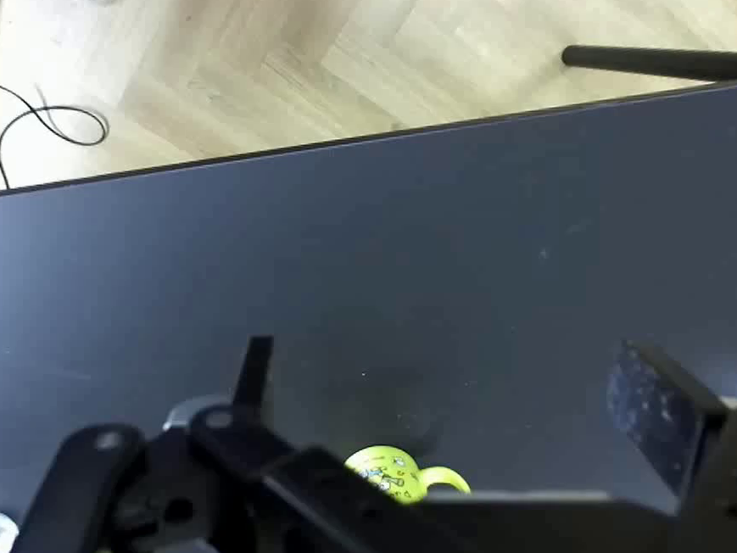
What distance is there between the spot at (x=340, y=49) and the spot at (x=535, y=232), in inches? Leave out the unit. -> 33.8
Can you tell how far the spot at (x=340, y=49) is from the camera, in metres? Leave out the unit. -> 1.272
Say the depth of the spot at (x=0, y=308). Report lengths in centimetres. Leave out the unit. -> 48.8
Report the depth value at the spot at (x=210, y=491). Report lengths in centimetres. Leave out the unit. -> 11.0
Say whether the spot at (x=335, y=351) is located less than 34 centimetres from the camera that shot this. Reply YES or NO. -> NO
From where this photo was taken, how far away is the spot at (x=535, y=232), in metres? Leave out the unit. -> 0.552
